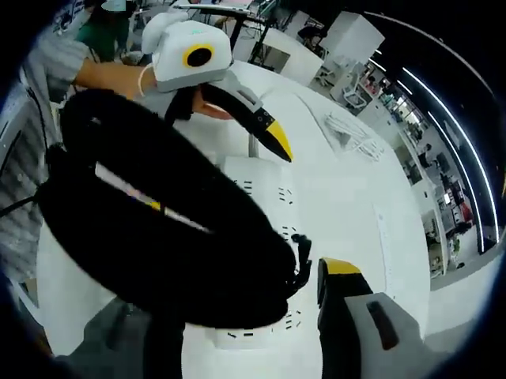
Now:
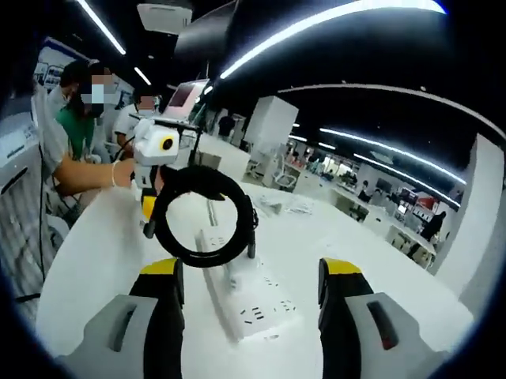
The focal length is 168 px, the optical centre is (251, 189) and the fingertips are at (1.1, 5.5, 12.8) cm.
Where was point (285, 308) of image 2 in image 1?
[286, 325]
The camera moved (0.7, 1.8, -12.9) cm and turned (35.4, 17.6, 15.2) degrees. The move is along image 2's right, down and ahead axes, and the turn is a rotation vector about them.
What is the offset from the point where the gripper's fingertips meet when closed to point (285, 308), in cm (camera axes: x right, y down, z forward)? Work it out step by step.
Match in image 1: (286, 325)
Lens distortion: too large to triangulate
Depth ≈ 16.2 cm
Right of the camera ≈ 4.0 cm
Down from the camera ≈ 14.3 cm
From the fingertips = (right, down, depth) − fingertips = (4.0, 14.3, 16.2) − (1.1, 5.5, 12.8) = (2.9, 8.8, 3.4) cm
Would the fingertips close on that exact spot? no
